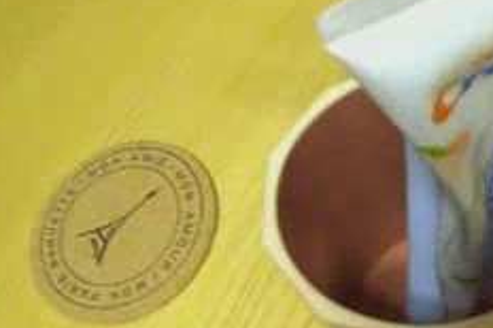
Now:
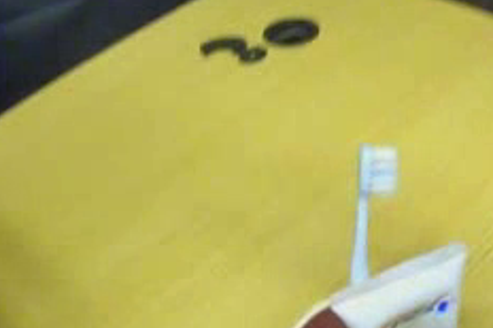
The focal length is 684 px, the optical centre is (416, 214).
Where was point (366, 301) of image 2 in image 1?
moved
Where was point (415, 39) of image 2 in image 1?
out of view
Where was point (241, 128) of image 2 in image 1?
out of view
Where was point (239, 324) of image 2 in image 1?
out of view
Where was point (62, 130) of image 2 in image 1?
out of view
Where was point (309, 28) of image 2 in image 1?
out of view
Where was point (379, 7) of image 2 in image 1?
out of view
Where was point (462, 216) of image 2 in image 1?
out of view
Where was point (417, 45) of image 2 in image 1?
out of view
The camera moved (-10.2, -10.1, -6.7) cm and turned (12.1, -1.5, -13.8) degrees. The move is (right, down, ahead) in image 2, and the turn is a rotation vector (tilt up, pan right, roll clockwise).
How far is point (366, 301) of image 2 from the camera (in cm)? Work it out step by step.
Same point in image 1: it moved, so can't triangulate
Depth by eye ~ 21.4 cm
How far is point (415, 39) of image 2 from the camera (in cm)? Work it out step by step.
Same point in image 1: out of view, so can't triangulate
Depth by eye ~ 60.5 cm
